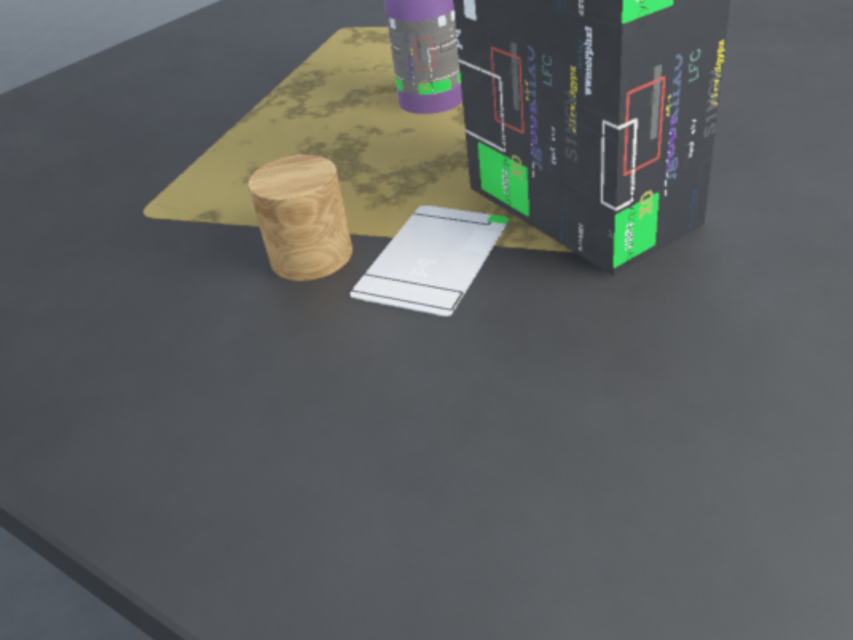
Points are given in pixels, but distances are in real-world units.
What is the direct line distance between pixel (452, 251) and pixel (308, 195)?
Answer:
about 80 mm
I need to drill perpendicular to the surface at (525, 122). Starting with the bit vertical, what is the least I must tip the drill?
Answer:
about 90°
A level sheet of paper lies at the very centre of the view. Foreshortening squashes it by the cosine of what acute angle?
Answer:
about 50°
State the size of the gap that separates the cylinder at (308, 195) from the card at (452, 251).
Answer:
about 15 mm
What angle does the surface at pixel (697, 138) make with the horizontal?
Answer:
about 90°
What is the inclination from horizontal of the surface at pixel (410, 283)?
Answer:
about 0°
